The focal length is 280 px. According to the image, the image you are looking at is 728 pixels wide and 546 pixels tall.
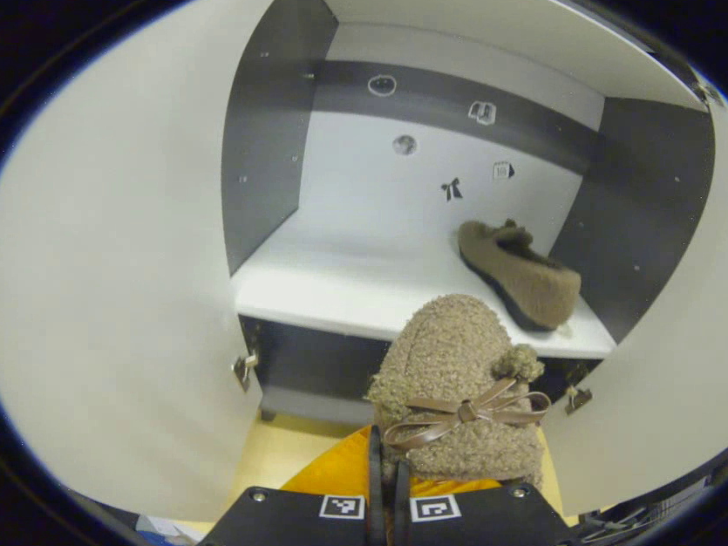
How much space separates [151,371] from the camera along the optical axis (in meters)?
0.155

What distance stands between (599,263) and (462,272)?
0.824 feet

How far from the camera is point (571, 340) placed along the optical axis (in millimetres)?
281

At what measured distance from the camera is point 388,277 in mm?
357

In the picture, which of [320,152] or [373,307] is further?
[320,152]

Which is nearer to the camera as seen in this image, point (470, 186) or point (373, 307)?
point (373, 307)

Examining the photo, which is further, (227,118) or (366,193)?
(366,193)

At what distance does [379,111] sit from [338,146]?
96 mm

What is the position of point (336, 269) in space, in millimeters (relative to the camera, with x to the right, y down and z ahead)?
(-36, -5, 361)

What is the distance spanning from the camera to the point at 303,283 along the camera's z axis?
0.330 meters

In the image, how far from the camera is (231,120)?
20.3cm

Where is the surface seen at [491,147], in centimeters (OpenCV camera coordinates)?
(21.2, -24.9, 39.8)

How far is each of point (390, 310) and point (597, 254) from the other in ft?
1.240

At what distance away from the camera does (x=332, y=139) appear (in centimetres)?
41.9

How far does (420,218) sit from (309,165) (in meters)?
0.227

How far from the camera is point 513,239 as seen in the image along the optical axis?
0.353m

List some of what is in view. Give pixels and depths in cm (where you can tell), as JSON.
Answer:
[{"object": "shoe cabinet", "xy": [433, 70]}, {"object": "white shelf", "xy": [346, 287], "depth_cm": 33.1}]

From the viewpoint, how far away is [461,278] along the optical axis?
376mm
